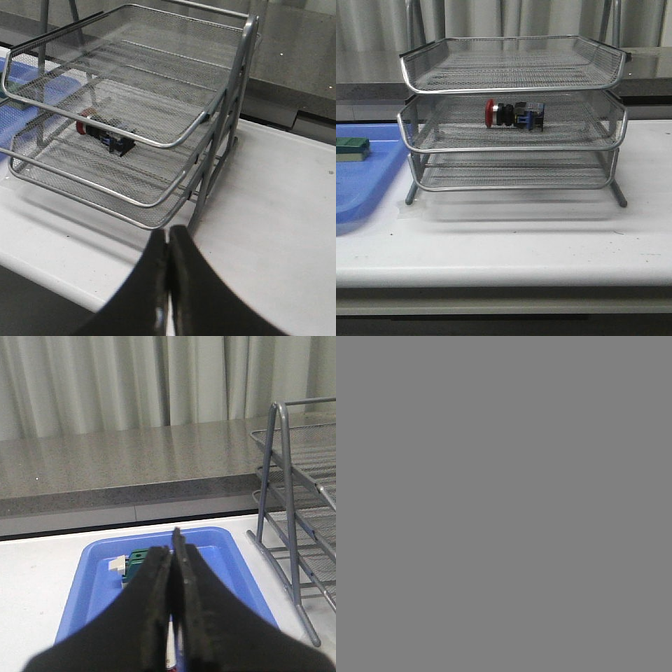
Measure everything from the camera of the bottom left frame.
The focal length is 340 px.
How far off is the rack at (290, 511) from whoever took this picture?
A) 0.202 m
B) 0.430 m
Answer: B
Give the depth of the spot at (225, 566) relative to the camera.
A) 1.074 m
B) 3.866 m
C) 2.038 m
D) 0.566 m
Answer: D
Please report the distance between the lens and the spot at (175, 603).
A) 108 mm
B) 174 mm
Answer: A
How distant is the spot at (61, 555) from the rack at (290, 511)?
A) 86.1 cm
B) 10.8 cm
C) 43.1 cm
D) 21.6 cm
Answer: C
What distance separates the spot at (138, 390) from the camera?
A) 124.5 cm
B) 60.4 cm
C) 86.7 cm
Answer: A
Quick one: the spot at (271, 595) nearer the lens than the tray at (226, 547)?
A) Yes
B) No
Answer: A
